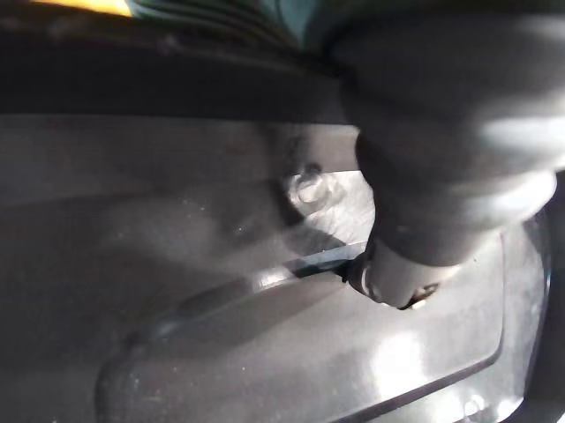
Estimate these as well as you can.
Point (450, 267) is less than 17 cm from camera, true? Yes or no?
Yes.

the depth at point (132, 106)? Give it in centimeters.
6.1 cm.

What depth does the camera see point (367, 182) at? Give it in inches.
Somewhere near 2.6 in.

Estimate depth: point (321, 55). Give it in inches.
Close to 2.3 in.

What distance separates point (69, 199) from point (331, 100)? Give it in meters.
They're about 0.071 m apart.

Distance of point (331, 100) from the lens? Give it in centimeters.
7.3 cm or so.

